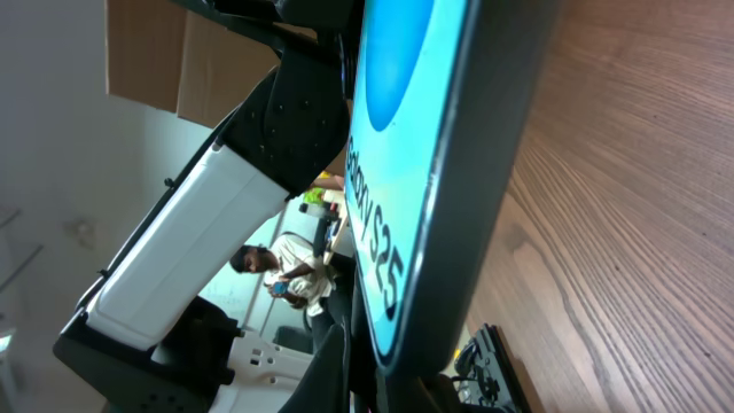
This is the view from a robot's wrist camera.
Q1. Which is nearer to us in this shot, pixel <20, 291> or pixel <510, 235>?
A1. pixel <510, 235>

Q2. Camera-to-pixel <145, 149> range in inches? Number only.
A2. 110.0

Q3. Checking: how far is pixel <95, 20> from my camera right now in inches? Number only.
A3. 97.1

